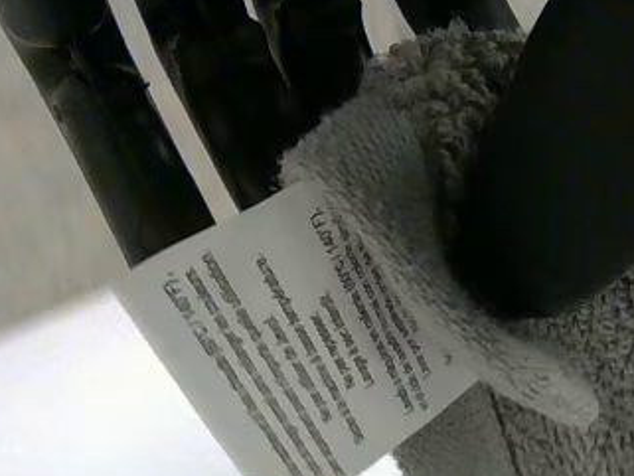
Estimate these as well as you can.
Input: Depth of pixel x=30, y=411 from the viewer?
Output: 56.1 cm
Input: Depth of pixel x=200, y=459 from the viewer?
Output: 45.6 cm
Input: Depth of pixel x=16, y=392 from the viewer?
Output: 58.9 cm
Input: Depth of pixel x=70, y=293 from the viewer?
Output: 66.4 cm
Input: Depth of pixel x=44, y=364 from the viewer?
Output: 61.7 cm
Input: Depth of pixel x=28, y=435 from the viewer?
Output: 53.3 cm
